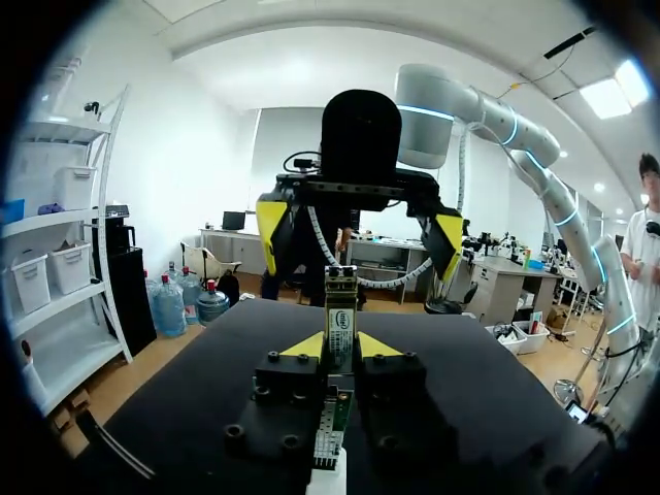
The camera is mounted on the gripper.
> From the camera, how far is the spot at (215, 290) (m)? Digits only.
1.382
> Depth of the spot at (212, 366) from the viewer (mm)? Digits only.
278
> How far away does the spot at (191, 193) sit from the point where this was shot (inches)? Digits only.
80.2
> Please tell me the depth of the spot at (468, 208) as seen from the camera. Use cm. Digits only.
259.7
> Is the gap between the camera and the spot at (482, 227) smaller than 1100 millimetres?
Nope
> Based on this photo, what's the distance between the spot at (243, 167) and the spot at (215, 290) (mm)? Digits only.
2180
